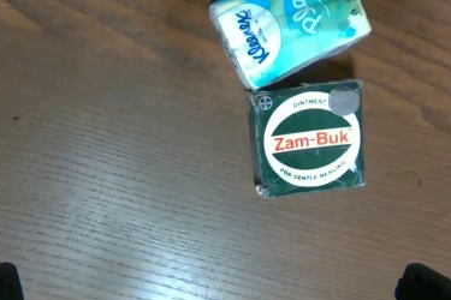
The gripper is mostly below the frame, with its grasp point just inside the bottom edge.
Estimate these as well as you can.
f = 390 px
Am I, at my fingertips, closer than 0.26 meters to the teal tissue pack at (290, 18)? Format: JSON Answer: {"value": true}
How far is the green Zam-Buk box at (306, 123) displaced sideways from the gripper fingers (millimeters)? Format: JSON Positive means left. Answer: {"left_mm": -57}
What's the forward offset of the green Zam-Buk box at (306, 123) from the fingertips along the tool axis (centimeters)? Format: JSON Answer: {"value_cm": 13.6}
